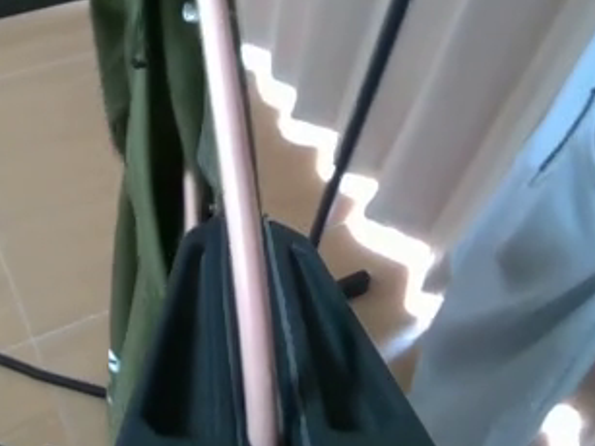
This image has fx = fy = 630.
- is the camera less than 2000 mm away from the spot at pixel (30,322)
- yes
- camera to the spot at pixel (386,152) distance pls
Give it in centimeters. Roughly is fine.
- It's roughly 138 cm from the lens.
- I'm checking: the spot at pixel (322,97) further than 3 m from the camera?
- no
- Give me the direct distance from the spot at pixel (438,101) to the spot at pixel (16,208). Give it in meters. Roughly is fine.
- ~0.91 m
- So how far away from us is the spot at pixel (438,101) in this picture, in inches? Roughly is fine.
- The spot at pixel (438,101) sits about 44 in away.
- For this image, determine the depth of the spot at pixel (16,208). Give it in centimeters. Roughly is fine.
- 135 cm.
